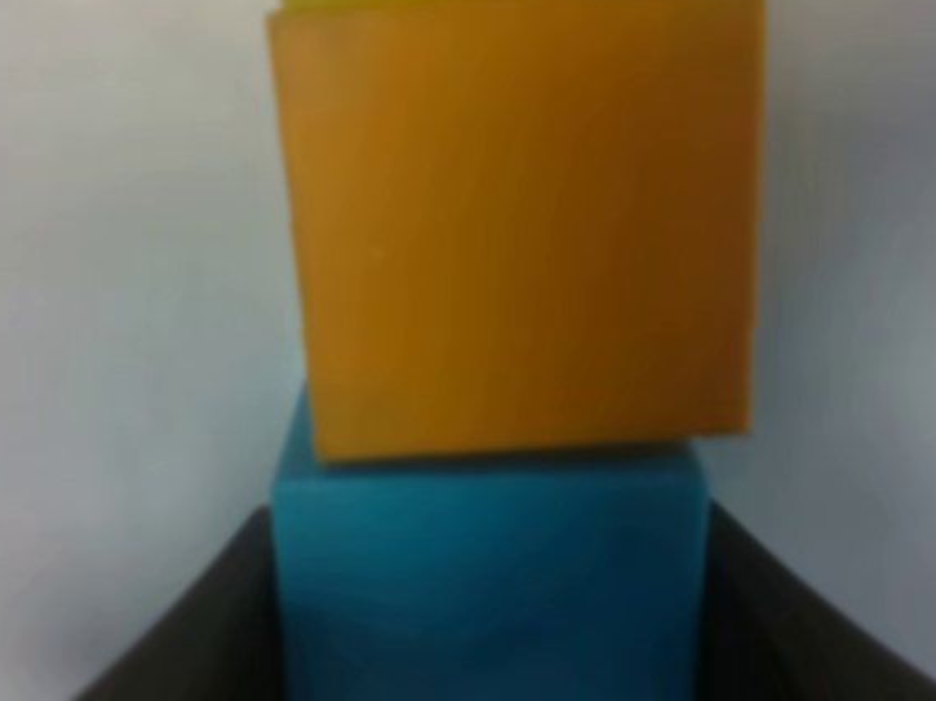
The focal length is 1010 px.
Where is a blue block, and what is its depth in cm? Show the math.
Pixel: (485, 570)
Opposite edges: (275, 545), (705, 545)
Apparent span = 705 - 275 = 430 px
Physical span ≈ 4.1 cm
Distance from the camera = focal length × physical span / apparent span = 1010 × 4.1 / 430 = 9.6 cm
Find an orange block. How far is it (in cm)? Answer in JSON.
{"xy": [517, 220], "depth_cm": 8.4}
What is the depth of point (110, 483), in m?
0.131
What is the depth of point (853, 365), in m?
0.127
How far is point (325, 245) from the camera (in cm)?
8.6
